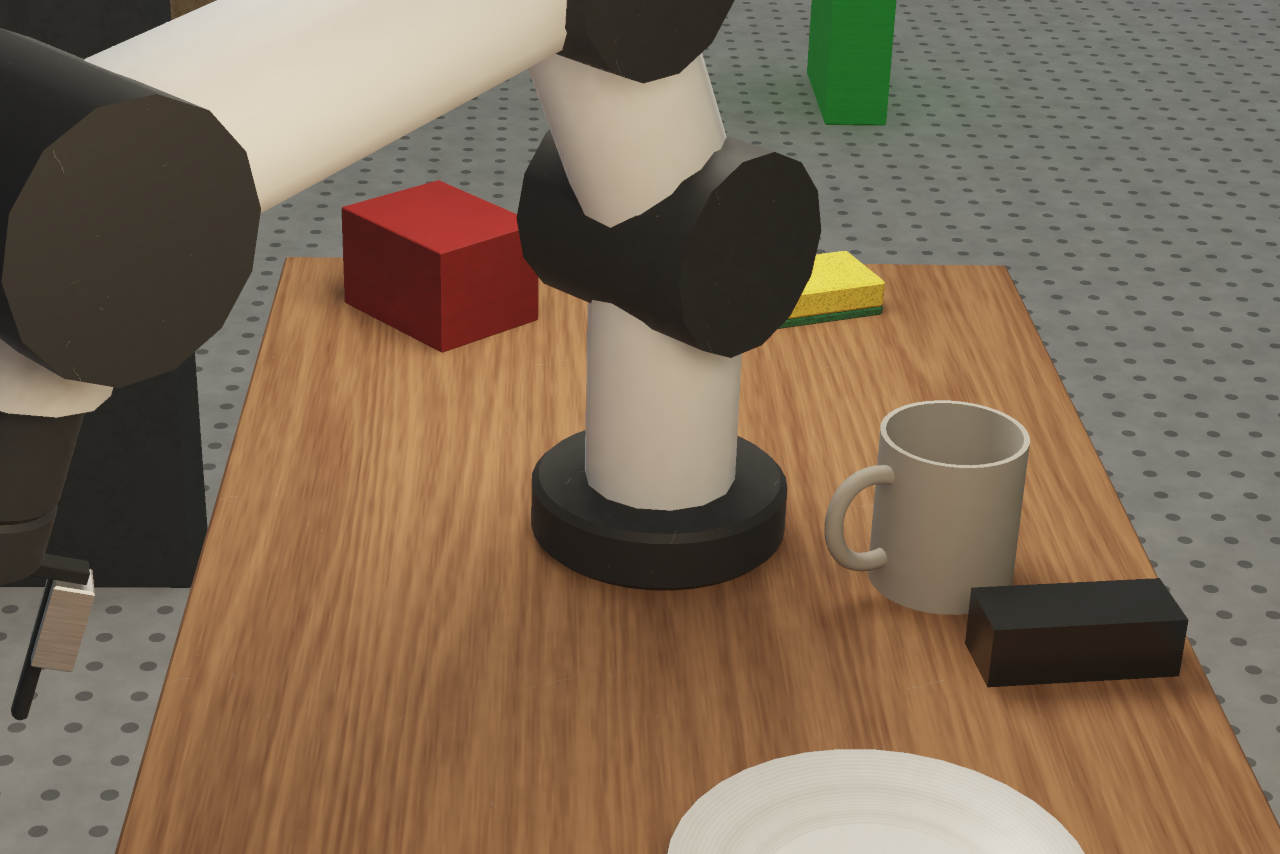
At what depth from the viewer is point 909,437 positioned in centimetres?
117.7

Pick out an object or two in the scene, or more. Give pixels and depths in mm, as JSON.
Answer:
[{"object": "mug", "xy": [938, 505], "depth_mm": 1118}, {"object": "box", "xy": [430, 282], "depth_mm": 1407}]

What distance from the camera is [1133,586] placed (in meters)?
1.111

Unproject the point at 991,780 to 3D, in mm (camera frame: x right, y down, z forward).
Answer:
(161, 162, 986)

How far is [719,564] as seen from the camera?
3.795 ft

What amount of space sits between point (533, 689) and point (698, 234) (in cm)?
24.0

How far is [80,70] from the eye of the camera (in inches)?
30.68

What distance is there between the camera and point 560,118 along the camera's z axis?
3.459 feet

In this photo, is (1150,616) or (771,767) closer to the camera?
(771,767)

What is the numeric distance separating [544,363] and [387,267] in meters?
0.127

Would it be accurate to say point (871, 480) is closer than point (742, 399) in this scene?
Yes

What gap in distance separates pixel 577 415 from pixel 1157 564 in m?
1.508

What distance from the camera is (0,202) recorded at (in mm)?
736

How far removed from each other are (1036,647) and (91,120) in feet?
1.823

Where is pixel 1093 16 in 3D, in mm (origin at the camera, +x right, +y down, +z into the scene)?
(1026, -929, 4882)

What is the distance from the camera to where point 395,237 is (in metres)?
1.421

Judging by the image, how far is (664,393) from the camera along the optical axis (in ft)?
3.727

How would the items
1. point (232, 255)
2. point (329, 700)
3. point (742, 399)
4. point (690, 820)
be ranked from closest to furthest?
1. point (232, 255)
2. point (690, 820)
3. point (329, 700)
4. point (742, 399)
